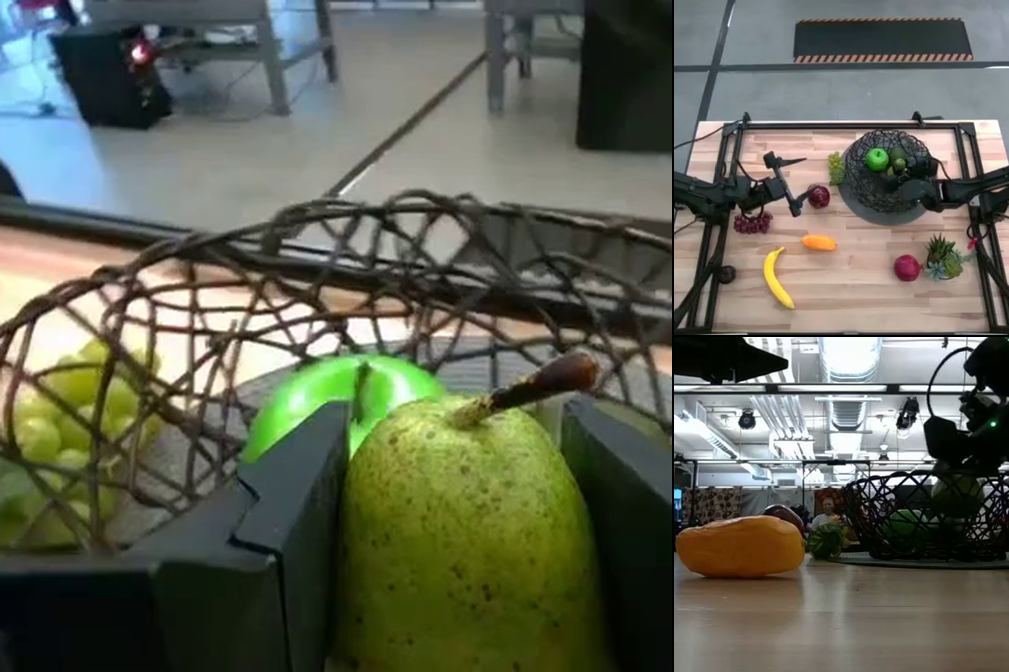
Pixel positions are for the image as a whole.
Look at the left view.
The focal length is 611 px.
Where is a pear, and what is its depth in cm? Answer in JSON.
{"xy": [462, 533], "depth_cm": 8.0}
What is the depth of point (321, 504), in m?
0.080
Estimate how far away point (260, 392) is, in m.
0.265
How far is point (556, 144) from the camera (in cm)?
247.4
